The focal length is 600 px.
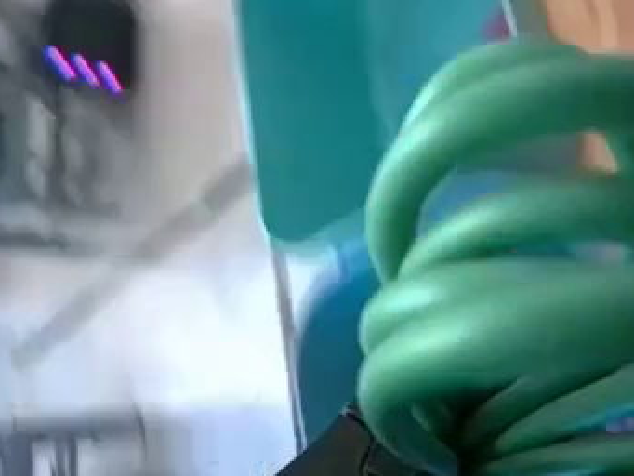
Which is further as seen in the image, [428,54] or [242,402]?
[242,402]

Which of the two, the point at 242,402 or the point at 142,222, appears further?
the point at 142,222

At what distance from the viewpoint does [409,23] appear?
18.95 inches

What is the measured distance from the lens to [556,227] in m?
0.06

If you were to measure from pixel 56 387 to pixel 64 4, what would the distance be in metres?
2.35

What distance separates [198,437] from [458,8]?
2475 mm

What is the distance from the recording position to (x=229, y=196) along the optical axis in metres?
2.60

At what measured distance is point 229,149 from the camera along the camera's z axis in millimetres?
2644

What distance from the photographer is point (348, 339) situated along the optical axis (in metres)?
0.35

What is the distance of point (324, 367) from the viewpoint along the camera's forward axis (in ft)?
1.15

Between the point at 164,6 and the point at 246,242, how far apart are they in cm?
163.5

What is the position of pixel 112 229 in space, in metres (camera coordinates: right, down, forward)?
(-1.160, -0.042, 3.668)

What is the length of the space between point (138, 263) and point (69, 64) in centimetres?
112.8

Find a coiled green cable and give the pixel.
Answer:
(603, 300)

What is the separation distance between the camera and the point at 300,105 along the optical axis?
45.4 centimetres

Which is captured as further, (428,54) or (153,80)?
(153,80)

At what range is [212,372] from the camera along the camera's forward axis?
2.57m

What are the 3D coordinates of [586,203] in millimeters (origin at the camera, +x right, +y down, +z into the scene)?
(29, -4, 61)
